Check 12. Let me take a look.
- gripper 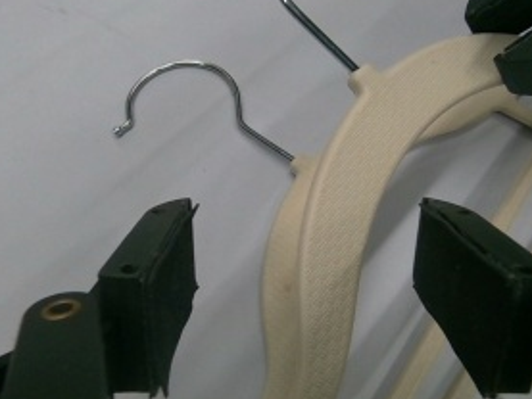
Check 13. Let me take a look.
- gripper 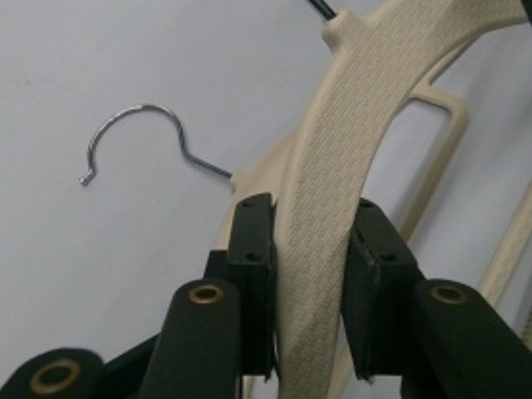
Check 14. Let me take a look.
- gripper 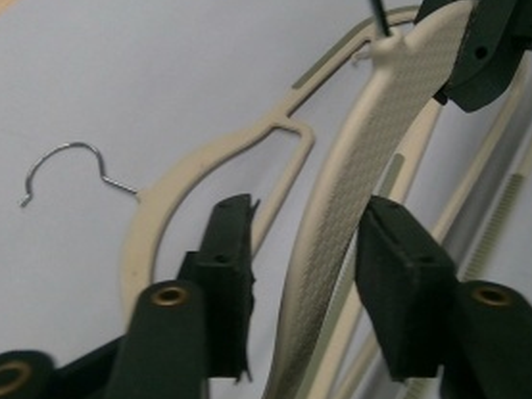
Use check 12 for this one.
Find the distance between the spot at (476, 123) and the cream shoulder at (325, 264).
4.5 in.
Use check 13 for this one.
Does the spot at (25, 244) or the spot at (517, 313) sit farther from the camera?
The spot at (25, 244).
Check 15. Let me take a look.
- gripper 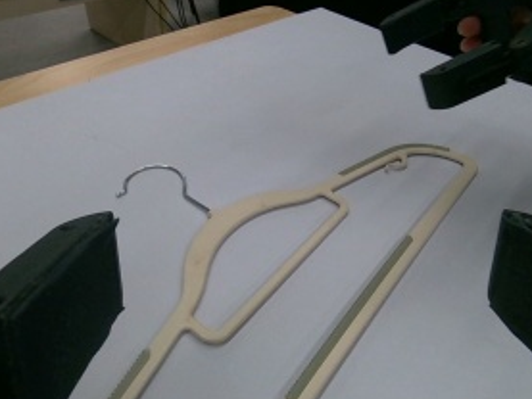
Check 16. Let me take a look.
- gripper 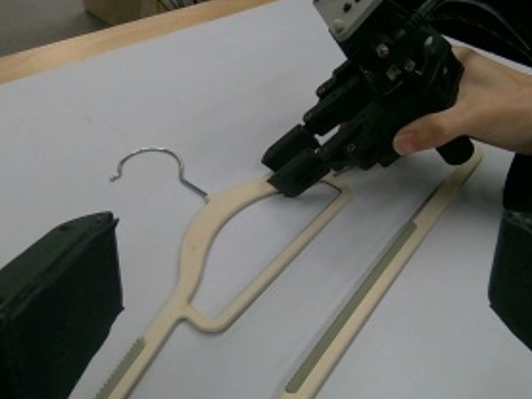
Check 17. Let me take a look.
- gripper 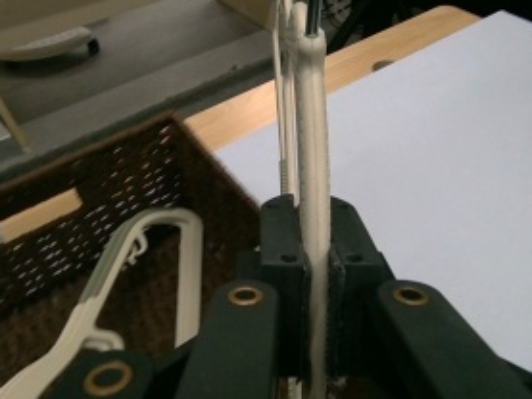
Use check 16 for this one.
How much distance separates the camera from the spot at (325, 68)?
17.8 in.
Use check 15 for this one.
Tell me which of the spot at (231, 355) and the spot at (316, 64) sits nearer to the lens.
The spot at (231, 355).
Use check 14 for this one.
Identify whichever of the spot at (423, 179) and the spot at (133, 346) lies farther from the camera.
The spot at (423, 179).
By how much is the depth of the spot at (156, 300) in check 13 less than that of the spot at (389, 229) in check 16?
4.9 in.
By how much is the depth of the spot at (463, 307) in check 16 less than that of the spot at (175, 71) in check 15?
8.6 in.
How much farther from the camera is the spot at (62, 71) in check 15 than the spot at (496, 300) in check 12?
16.4 in.
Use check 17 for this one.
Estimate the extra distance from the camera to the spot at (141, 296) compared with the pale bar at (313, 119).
10.5 in.
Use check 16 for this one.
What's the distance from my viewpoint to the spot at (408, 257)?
10.6 in.
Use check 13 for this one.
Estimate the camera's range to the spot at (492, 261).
5.9 in.
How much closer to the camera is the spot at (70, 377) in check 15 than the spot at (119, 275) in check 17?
11.4 in.
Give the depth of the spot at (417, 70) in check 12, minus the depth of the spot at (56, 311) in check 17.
-8.7 in.
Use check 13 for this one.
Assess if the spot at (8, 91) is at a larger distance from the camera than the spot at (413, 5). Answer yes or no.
Yes.
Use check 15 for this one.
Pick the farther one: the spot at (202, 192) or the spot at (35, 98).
The spot at (35, 98).
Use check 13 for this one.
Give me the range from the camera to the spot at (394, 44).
3.1 in.
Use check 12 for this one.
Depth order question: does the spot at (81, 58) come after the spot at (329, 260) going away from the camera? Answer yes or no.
Yes.
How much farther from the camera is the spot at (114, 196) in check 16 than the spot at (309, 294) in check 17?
8.0 in.
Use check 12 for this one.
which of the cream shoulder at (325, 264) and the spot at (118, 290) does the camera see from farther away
The cream shoulder at (325, 264).
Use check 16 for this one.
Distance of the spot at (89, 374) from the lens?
7.8 in.
